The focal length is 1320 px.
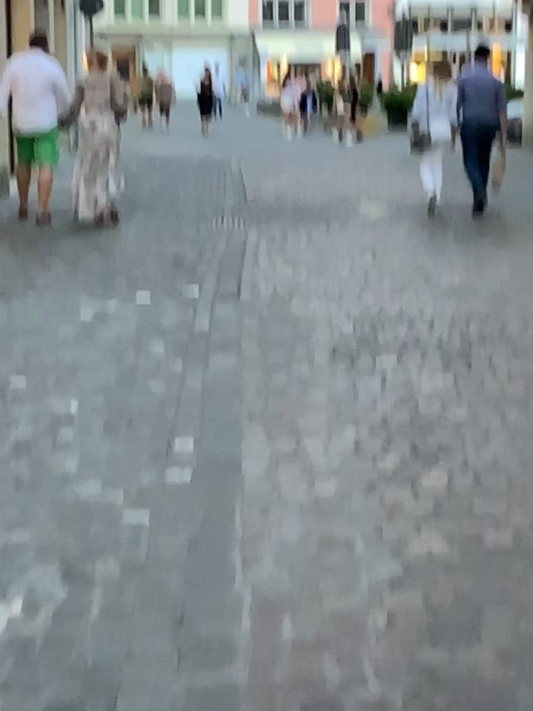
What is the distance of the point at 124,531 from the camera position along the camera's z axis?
3.98 metres

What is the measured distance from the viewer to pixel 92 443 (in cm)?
477

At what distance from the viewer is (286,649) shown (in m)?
3.13

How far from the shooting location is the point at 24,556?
3781 millimetres

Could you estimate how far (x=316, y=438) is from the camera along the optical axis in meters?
4.52

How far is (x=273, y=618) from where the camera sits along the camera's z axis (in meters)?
3.27
